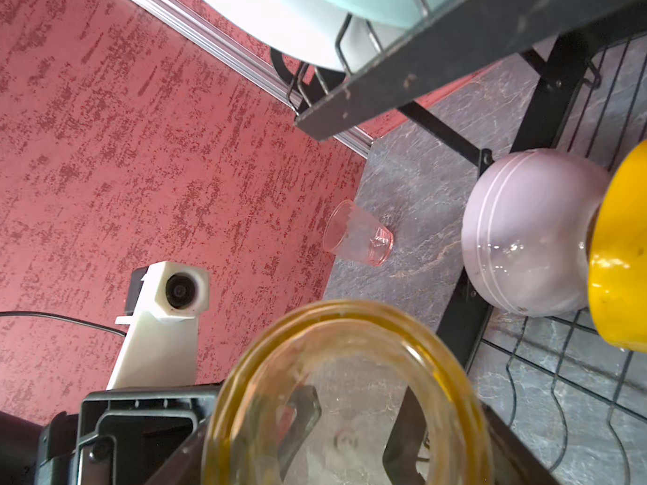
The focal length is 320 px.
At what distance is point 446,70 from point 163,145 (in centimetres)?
62.7

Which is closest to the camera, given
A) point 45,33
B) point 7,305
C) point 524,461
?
point 524,461

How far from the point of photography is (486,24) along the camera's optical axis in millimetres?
65

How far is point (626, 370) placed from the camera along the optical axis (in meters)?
0.19

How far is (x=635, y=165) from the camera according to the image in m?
0.14

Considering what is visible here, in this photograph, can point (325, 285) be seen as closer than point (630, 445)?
No

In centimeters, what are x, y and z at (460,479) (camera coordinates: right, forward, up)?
(2.9, 6.3, -4.6)

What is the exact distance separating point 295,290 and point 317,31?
0.61 m

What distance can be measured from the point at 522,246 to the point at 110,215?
61.3 centimetres

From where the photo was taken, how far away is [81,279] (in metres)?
0.54

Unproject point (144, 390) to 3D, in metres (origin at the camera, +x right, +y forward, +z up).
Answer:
(-0.075, 0.139, -0.059)

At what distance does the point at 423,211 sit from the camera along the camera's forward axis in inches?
18.14

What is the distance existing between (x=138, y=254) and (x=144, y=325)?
1.474 feet

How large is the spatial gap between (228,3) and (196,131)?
575 mm

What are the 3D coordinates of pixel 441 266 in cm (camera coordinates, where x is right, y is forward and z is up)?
(14.9, 38.6, -2.8)

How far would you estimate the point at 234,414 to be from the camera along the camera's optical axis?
0.07m

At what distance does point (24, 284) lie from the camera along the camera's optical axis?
20.22 inches

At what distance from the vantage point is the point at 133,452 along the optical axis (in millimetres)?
141

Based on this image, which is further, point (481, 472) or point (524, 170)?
point (524, 170)

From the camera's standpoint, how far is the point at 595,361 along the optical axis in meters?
0.21

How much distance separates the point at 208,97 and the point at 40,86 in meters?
0.25

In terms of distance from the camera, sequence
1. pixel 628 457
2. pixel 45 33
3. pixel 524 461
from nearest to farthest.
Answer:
1. pixel 524 461
2. pixel 628 457
3. pixel 45 33

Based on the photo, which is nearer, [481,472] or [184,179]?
[481,472]
